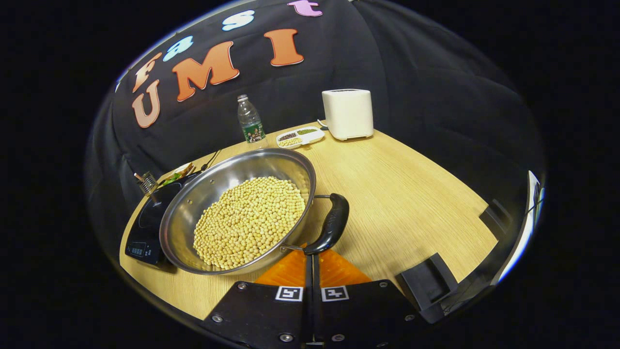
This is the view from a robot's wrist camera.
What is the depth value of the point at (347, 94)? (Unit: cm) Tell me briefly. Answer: Roughly 32.3 cm from the viewpoint.
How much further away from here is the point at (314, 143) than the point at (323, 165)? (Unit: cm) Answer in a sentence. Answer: Depth difference is 11.4 cm.
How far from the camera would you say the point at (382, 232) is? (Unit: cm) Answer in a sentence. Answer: The point at (382, 232) sits about 16.8 cm away.
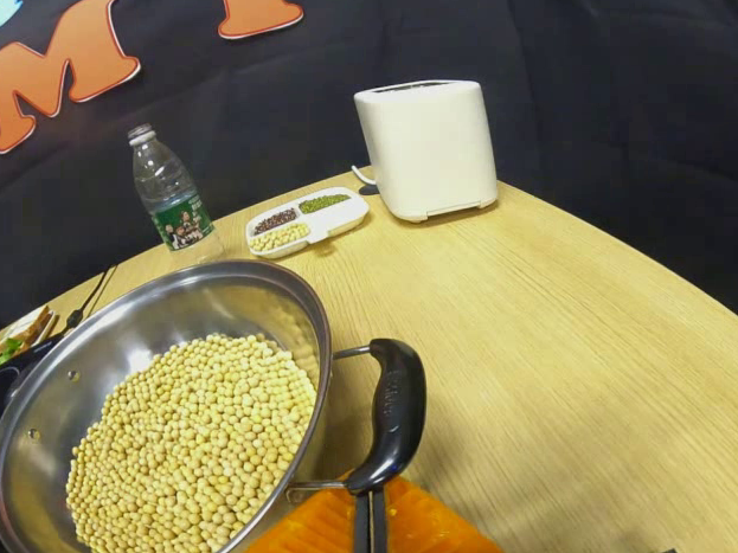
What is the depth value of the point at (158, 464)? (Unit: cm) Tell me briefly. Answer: Roughly 18.0 cm from the viewpoint.
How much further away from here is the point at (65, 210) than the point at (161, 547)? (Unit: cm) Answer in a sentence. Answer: Depth difference is 42.0 cm.
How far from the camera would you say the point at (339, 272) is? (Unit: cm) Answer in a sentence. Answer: The point at (339, 272) sits about 35.0 cm away.
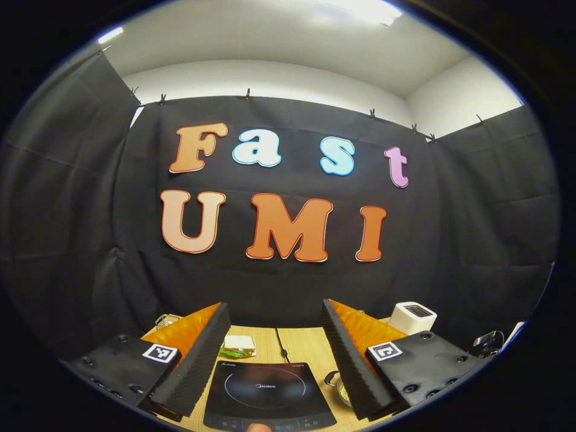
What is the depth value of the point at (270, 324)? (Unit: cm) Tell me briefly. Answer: Roughly 77.5 cm from the viewpoint.
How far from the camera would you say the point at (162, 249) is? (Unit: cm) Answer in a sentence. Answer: The point at (162, 249) sits about 73.4 cm away.
